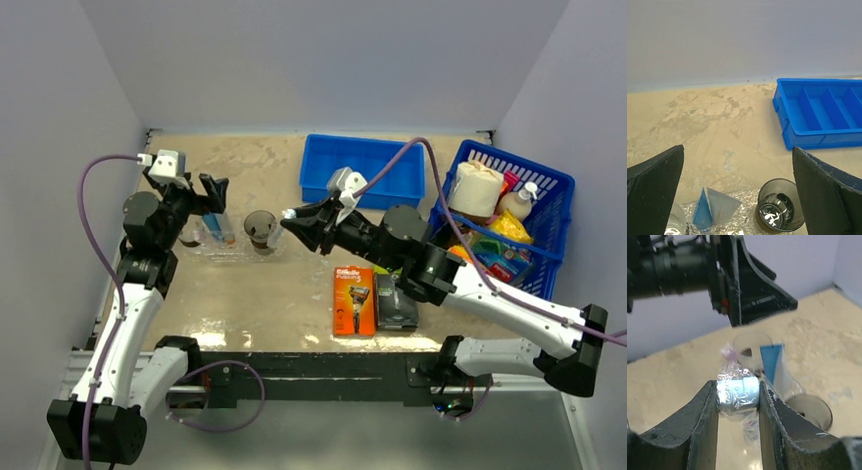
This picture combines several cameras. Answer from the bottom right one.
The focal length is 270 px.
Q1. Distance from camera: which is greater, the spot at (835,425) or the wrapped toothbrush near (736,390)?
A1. The spot at (835,425).

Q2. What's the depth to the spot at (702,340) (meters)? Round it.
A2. About 0.75 m.

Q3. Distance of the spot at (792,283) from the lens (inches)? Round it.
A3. About 34 in.

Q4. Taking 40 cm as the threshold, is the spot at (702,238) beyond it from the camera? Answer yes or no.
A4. No.

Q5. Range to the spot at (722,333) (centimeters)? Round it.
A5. About 76 cm.

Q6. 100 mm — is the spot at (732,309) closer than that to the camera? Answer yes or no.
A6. No.

